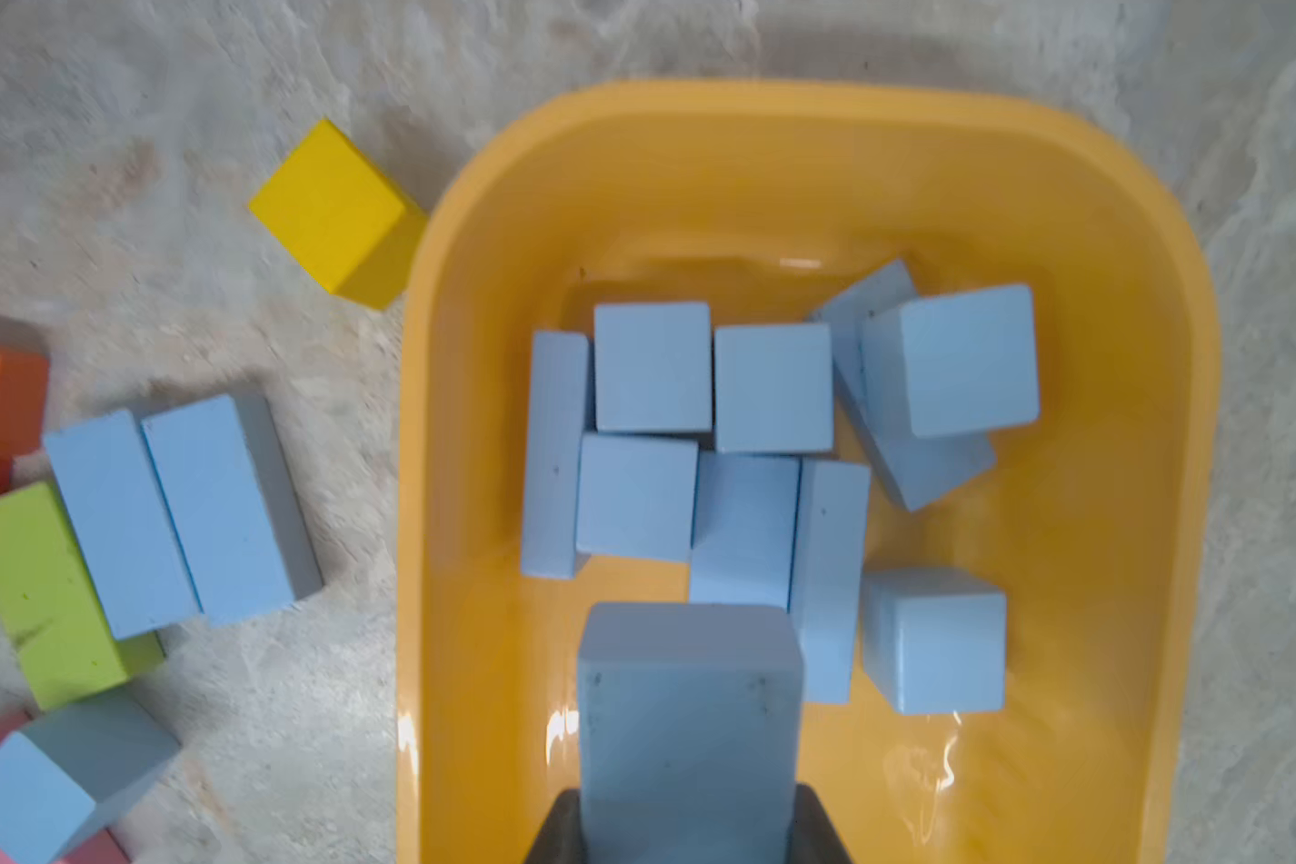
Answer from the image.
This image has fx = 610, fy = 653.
Using a camera frame where z increases straight out from the lens, is the z value of the blue blocks larger than that of the brick at [688, 688]? Yes
With depth measured from the camera, does `depth(the blue blocks) < depth(the brick at [688, 688])` hold? No
